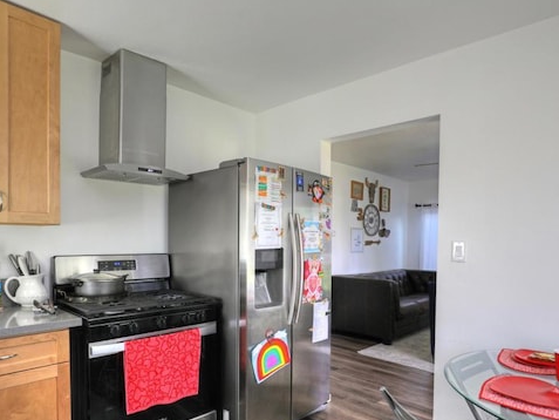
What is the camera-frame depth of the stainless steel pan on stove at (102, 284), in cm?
227.0
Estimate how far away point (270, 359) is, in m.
2.449
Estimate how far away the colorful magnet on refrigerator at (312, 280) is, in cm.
273.0
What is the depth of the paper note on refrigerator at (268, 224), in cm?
240.8
